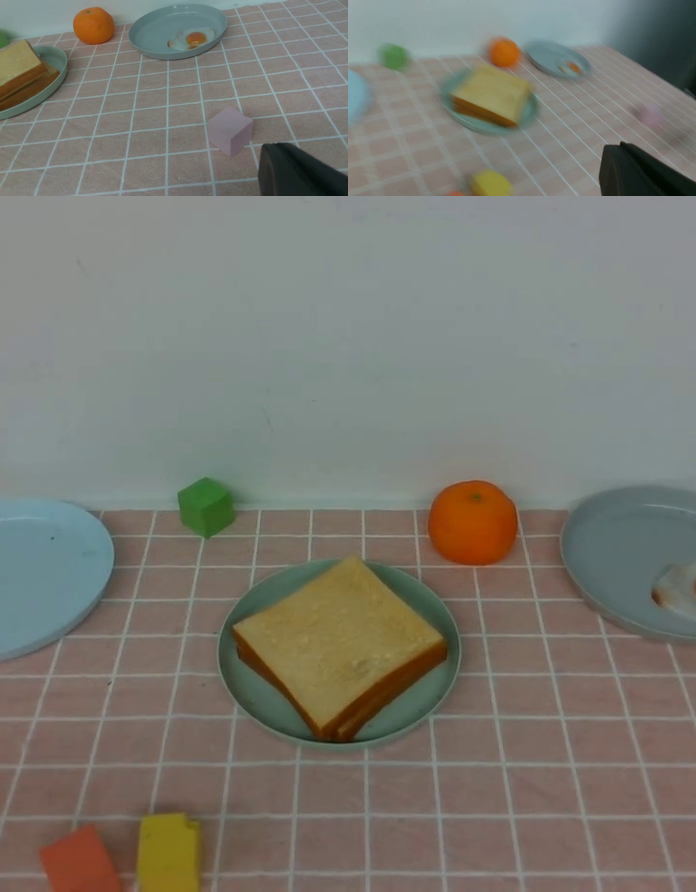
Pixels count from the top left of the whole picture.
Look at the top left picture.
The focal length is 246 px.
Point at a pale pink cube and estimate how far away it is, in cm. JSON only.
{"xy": [229, 130], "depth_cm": 25.1}
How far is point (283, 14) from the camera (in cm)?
47.6
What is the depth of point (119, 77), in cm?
40.3
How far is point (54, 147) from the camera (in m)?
0.313
